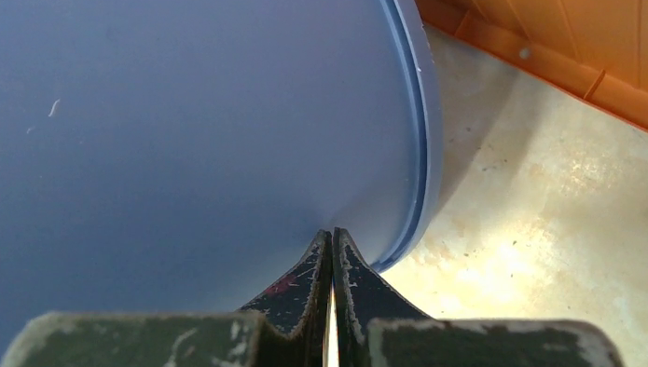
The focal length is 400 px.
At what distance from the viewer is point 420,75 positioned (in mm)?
136

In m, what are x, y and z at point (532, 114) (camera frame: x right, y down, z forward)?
(0.106, -0.035, 0.198)

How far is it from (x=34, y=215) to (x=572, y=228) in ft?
0.690

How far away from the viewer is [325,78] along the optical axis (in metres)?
0.128

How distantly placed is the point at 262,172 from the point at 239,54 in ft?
0.118

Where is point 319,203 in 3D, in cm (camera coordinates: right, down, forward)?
(-0.1, 0.7, 14.1)

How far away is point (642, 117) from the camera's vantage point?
164mm

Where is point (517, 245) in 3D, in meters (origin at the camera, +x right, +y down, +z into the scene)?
(0.102, 0.033, 0.206)

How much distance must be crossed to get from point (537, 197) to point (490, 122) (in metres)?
0.046

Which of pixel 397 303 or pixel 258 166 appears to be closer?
pixel 397 303

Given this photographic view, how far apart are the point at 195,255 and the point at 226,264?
0.034 feet

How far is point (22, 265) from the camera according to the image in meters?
0.103

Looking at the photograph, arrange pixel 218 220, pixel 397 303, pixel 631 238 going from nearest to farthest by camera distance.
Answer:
pixel 397 303 < pixel 218 220 < pixel 631 238

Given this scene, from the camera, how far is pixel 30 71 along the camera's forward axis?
98 mm

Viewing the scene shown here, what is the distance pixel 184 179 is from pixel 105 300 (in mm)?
40

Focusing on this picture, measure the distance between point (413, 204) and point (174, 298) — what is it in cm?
9.4

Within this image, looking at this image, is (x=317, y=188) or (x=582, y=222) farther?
(x=582, y=222)

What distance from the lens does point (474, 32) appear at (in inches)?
8.42

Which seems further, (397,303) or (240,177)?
(240,177)

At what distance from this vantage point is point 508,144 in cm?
20.7

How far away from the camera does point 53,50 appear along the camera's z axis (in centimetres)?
9.9

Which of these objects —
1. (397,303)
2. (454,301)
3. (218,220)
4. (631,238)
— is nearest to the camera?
(397,303)

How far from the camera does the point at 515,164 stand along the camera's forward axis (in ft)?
0.675
